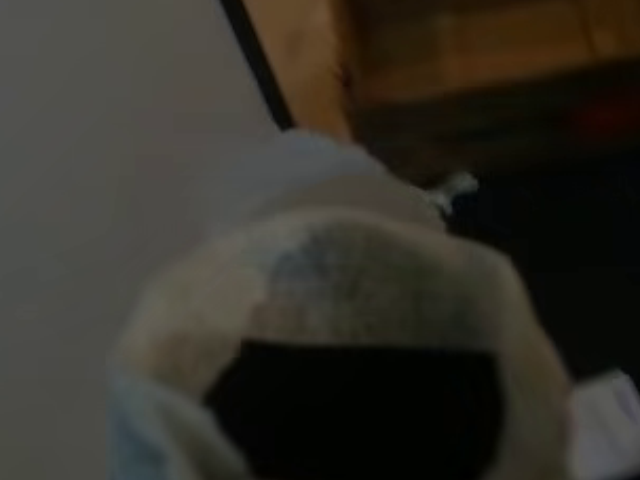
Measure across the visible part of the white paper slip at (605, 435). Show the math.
True size ≈ 9.0 cm
Edges: (585, 383), (622, 478)
Size in pixels = √((622 − 585)² + (478 − 383)²) = 102 px
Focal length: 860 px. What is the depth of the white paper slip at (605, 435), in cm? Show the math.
Distance = focal length × true size / size in pixels = 860 × 9.0 / 102 = 75.9 cm
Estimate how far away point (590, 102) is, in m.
0.863
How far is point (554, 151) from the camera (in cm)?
95.3
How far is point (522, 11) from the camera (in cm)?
116.0
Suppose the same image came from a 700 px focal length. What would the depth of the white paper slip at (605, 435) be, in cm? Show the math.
Distance = focal length × true size / size in pixels = 700 × 9.0 / 102 = 61.8 cm
